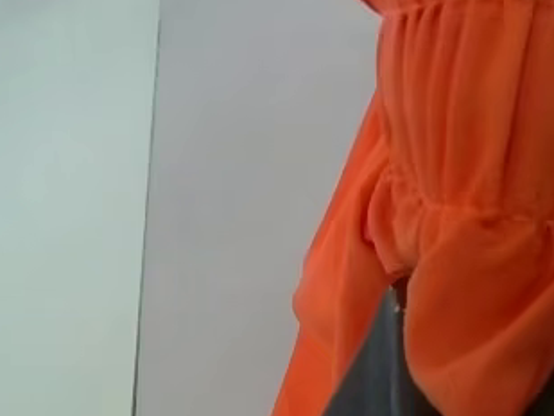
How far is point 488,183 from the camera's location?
6.5cm

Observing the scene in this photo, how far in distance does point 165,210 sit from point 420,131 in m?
0.353

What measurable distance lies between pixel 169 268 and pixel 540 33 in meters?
0.334

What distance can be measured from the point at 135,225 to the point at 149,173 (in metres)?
0.038

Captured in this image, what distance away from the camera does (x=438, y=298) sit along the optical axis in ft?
0.210

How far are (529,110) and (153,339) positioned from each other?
317 millimetres

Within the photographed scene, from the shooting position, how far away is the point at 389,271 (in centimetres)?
8.7

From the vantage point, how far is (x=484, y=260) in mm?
63

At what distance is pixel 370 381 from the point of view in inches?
2.58

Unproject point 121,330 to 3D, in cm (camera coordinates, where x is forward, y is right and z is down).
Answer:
(37.6, -7.9, 6.4)

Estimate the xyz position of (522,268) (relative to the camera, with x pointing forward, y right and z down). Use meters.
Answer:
(0.063, 0.023, 0.005)

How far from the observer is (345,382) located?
67 millimetres

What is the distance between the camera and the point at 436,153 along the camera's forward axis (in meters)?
0.068

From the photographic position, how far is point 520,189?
6.4 centimetres

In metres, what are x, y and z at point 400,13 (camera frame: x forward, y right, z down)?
(0.069, 0.012, -0.019)

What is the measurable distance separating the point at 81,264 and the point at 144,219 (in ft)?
0.151

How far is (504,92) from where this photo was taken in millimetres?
63
